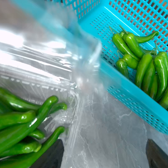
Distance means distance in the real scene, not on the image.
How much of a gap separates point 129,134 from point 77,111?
10.9 cm

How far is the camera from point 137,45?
8.53 inches

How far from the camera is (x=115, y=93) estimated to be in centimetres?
19.3

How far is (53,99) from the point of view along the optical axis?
168 millimetres

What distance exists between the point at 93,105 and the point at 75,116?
1.52 inches

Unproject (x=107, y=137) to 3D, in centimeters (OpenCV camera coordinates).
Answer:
(4.3, 9.1, 18.7)

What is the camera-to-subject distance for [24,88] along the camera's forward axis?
0.197 metres

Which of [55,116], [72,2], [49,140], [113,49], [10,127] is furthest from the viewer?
[113,49]

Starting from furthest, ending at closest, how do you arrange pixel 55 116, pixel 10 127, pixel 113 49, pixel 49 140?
pixel 113 49, pixel 55 116, pixel 49 140, pixel 10 127

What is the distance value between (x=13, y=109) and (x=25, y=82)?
52 millimetres

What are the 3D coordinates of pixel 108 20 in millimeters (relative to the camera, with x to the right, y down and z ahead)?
(67, -164, 283)

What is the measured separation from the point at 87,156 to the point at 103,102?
0.089 metres

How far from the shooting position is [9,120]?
13.9 cm

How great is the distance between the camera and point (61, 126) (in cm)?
18.1

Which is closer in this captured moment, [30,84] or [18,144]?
[18,144]

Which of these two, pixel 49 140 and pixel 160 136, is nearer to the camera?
pixel 49 140

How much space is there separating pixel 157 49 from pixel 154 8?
0.320 feet

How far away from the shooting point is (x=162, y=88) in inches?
7.68

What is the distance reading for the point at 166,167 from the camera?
5.6 centimetres

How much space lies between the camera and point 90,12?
0.273 meters

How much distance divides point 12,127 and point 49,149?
0.079 m

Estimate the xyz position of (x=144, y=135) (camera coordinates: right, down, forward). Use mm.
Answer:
(125, 100, 196)

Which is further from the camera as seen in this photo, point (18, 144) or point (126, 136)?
point (126, 136)
